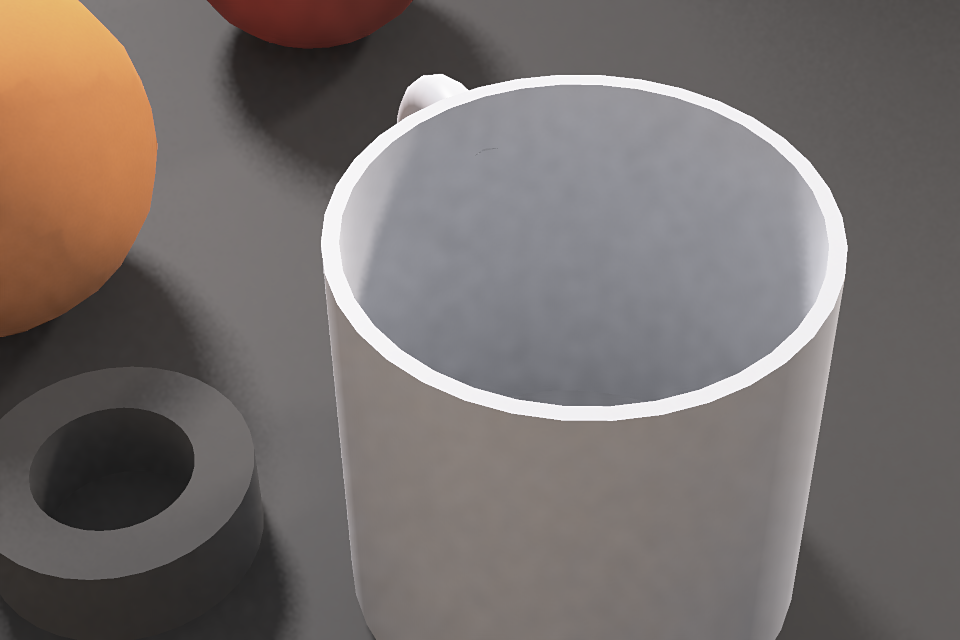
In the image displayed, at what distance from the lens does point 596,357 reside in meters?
0.385

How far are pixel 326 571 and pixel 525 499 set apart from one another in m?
0.084

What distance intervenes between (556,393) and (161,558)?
3.74 inches

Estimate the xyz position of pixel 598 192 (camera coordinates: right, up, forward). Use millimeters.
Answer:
(23, 25, 355)

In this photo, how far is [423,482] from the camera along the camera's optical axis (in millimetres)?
300

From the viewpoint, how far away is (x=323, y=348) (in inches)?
16.09

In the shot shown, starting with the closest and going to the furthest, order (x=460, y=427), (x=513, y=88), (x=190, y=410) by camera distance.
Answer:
(x=460, y=427)
(x=513, y=88)
(x=190, y=410)

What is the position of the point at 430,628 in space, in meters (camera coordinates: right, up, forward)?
(-0.009, -0.055, 0.327)

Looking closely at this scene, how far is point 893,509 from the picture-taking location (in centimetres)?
37.3

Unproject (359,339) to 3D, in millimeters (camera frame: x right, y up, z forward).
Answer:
(-19, -3, 291)

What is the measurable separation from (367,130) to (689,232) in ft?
0.443

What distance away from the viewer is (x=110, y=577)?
33.9 centimetres

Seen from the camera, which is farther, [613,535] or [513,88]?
[513,88]

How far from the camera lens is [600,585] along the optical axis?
11.96 inches

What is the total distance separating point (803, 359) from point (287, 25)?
0.708ft

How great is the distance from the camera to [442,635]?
32.6 centimetres

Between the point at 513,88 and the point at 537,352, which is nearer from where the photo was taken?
the point at 513,88

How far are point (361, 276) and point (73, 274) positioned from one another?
0.082m

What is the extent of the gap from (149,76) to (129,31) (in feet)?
0.072

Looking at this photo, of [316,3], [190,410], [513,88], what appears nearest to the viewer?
[513,88]

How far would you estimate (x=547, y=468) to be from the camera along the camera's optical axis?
0.934 ft

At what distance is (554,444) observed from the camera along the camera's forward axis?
0.281 m
